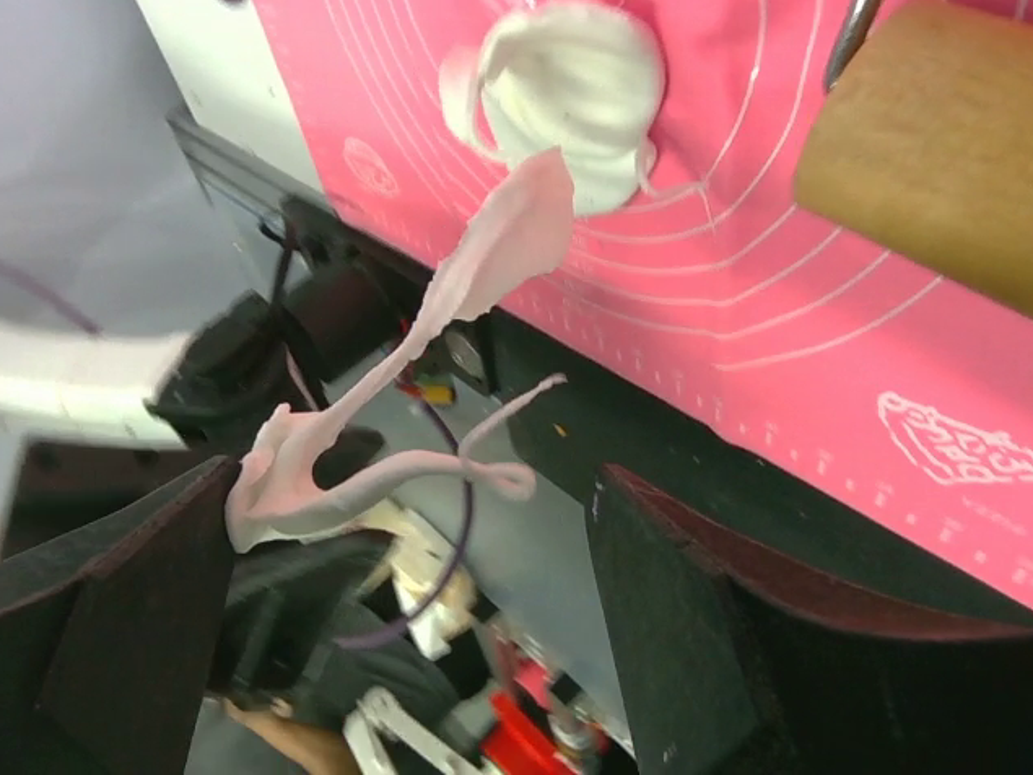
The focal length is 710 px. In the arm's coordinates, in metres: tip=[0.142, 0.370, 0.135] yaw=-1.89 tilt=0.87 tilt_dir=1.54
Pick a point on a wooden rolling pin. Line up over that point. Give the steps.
Wooden rolling pin: pixel (962, 155)
Going straight down, the gripper lands at: (759, 185)
Gap right in the picture ≈ 0.035 m
Gap up in the picture ≈ 0.061 m
Picture right, in the arm's axes = (cos(yaw), sin(yaw)) = (cos(-1.89), sin(-1.89)) = (-0.314, -0.949)
Picture up, in the arm's axes = (-sin(yaw), cos(yaw)) = (0.949, -0.314)
Move = gap right · picture right + gap up · picture up = 0.035 · (-0.314, -0.949) + 0.061 · (0.949, -0.314) = (0.047, -0.052) m
Target = tip + move = (0.142, 0.370) + (0.047, -0.052) = (0.189, 0.318) m
Distance to move = √(0.047² + (-0.052)²) = 0.070 m
Lined up to begin with (within 0.02 m)? 0.070 ≥ 0.02, so no
